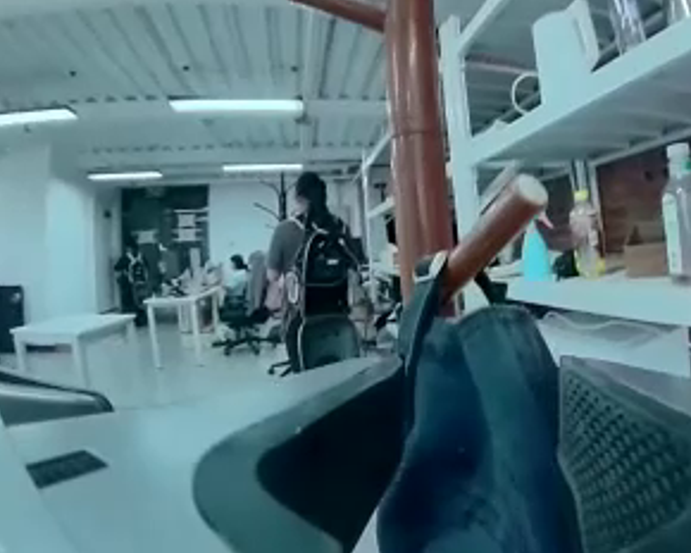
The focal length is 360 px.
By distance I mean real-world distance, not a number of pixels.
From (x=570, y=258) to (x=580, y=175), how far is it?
676mm

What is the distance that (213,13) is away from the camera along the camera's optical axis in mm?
2233

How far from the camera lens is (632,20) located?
1.370 ft

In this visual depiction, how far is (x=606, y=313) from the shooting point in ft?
1.83

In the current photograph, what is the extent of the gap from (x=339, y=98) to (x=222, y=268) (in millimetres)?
2863

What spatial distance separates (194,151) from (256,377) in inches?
127.45

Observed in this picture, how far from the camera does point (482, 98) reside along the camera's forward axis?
1.48 meters

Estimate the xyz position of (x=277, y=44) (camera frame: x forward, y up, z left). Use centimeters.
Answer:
(265.4, 181.7, 66.8)

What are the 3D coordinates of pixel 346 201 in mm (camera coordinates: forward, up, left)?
(4774, 969, 9)

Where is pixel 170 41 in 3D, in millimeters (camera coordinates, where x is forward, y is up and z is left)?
(2576, 1736, 1540)

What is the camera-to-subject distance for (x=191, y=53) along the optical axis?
9.119 feet

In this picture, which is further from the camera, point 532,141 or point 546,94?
point 532,141

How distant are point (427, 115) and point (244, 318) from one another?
4.78 m

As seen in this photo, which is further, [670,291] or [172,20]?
[172,20]

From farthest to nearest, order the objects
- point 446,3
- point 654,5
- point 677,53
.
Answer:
point 446,3 > point 654,5 > point 677,53

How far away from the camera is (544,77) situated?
0.67 meters

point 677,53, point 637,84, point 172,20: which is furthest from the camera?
point 172,20

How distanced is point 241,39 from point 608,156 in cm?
280.3

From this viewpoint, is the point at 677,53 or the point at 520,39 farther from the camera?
the point at 520,39

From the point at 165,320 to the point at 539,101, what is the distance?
628.6cm

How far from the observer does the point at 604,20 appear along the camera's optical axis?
76.2 centimetres

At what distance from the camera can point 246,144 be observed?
4.98 m

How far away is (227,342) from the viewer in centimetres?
478.2
